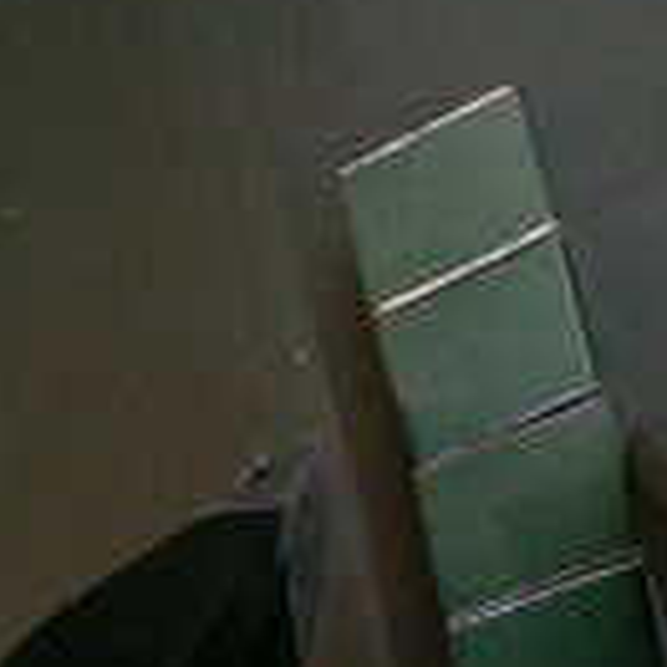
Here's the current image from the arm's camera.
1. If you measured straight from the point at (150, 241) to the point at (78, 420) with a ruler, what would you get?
34 millimetres
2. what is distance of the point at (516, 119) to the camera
125 millimetres
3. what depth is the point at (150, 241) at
187 millimetres
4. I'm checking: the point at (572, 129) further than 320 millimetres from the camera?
nope
